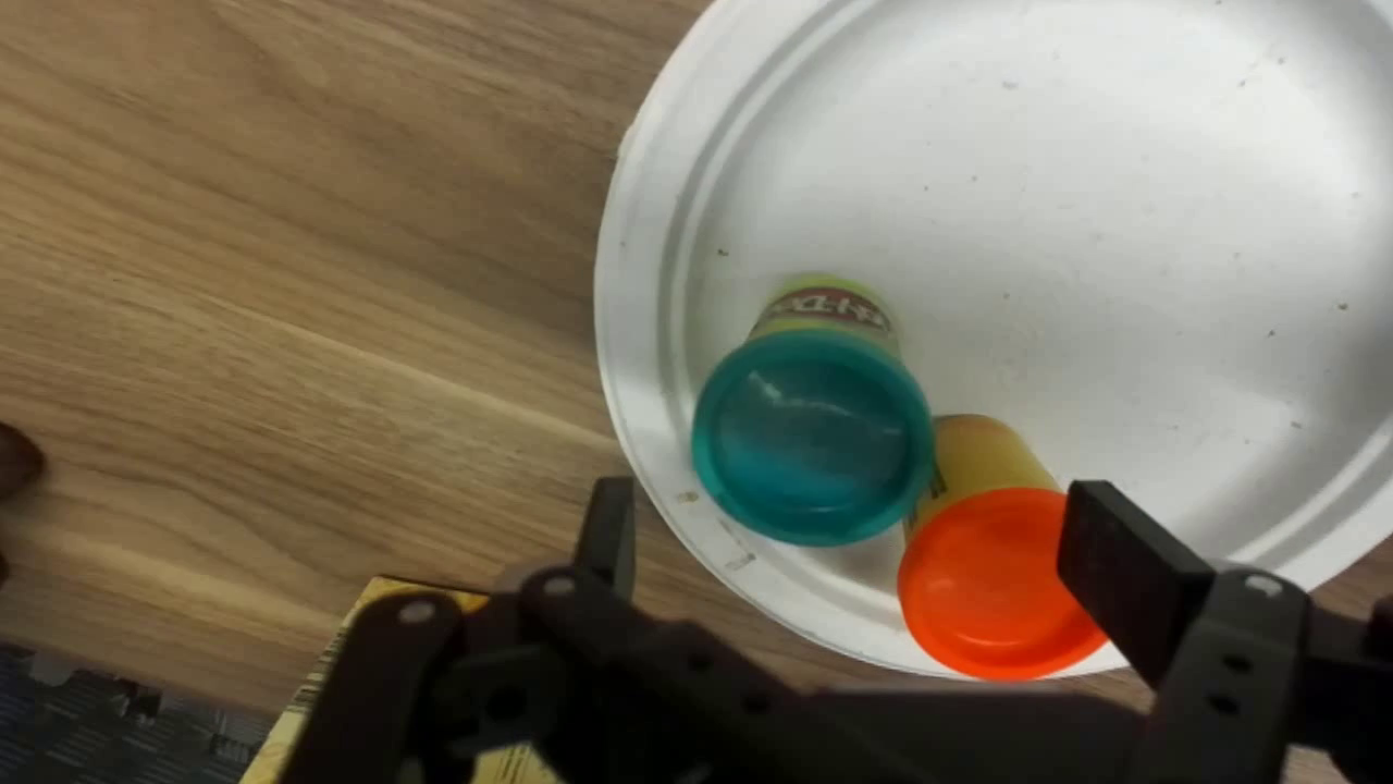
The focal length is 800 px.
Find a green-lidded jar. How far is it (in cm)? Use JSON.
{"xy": [813, 437], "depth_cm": 16.5}
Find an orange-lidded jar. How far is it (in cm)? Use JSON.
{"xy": [991, 584], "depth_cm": 17.9}
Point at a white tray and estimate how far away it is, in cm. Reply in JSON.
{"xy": [1100, 249], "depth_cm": 19.8}
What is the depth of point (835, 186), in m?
0.196
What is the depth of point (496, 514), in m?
0.251
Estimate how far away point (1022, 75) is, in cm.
18.1
